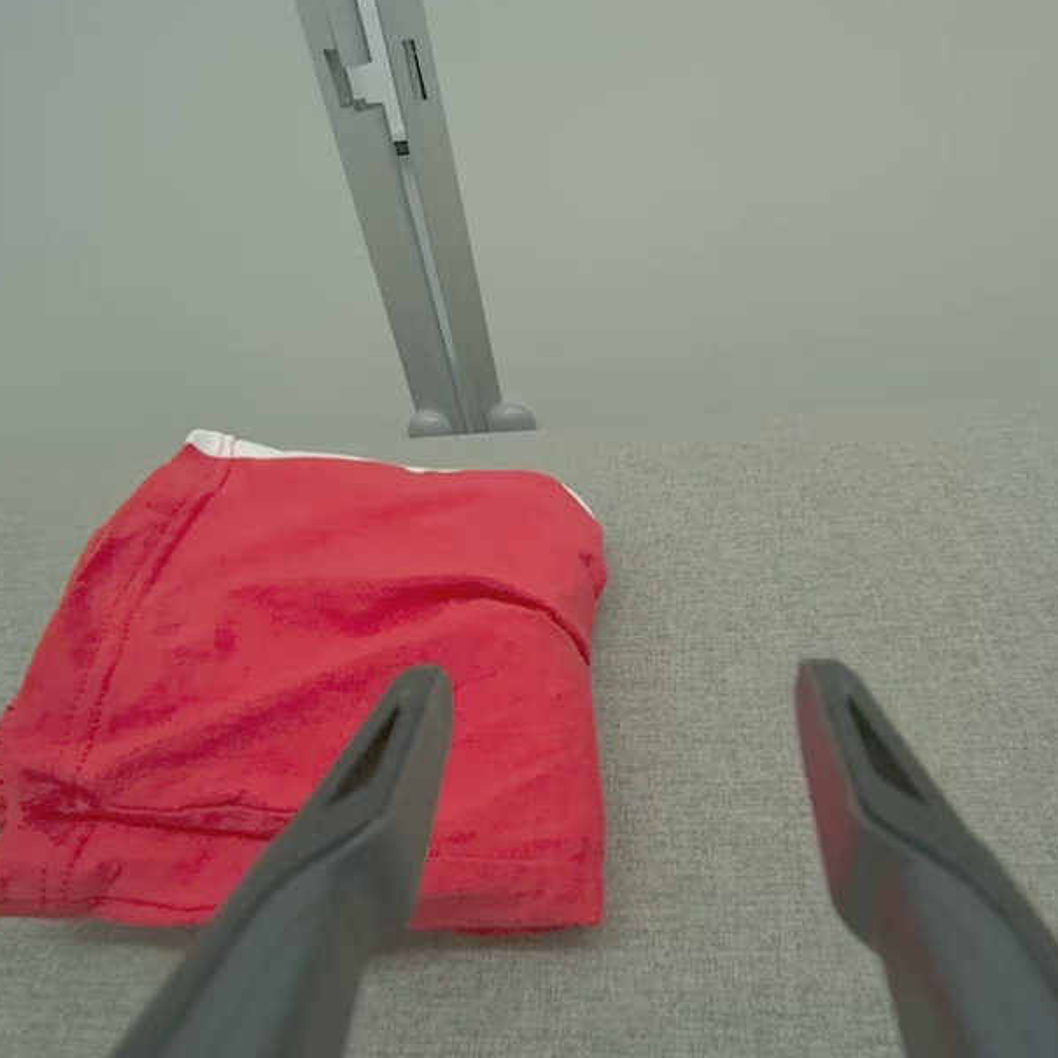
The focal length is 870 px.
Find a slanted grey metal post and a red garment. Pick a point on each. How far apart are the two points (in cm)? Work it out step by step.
Slanted grey metal post: at (402, 174), depth ≈ 62.3 cm
Red garment: at (291, 573), depth ≈ 24.9 cm
Offset across the image ≈ 31.1 cm
Depth offset = 62.3 - 24.9 = 37.4 cm
Total distance = sqrt(offset across the image^2 + depth offset^2) = sqrt(31.1^2 + 37.4^2) = 48.6 cm
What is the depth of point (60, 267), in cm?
68.5
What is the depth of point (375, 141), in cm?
60.6
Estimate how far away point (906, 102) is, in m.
0.559
